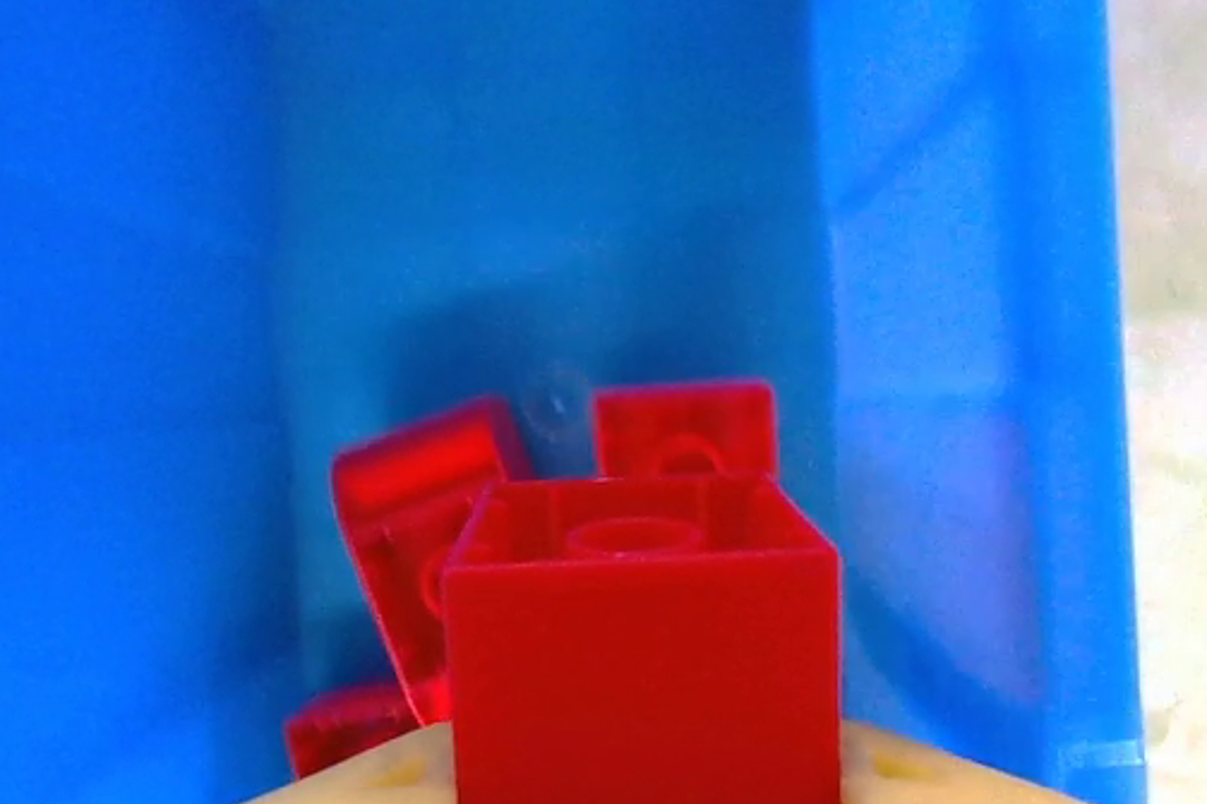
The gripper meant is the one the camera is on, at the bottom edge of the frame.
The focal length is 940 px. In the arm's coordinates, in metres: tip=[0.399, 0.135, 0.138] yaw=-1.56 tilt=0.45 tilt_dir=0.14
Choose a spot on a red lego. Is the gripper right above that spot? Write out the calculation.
Red lego: at (639, 718)
Spot straight below the gripper: (650, 770)
Error right in the image ≈ 0.001 m
Error up in the image ≈ 0.013 m
Image right, in the arm's axes = (cos(yaw), sin(yaw)) = (cos(-1.56), sin(-1.56)) = (0.011, -1.000)
Image up, in the arm's axes = (-sin(yaw), cos(yaw)) = (1.000, 0.011)
Move = error right × image right + error up × image up = 0.001 × (0.011, -1.000) + 0.013 × (1.000, 0.011) = (0.013, -0.001) m
Target = tip + move = (0.399, 0.135) + (0.013, -0.001) = (0.412, 0.134) m
Distance to move = √(0.013² + (-0.001)²) = 0.013 m
Lined up (within 0.02 m)? 0.013 < 0.02, so yes
